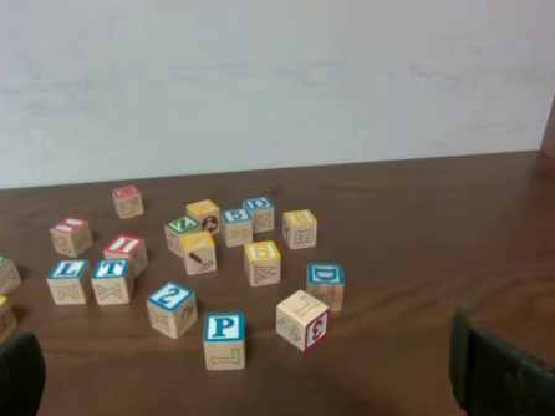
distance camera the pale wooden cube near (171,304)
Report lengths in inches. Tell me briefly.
From the viewpoint of this photo, the pale wooden cube near (171,304) is 13 in away.
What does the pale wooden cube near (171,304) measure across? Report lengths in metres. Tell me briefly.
The width of the pale wooden cube near (171,304) is 0.05 m.
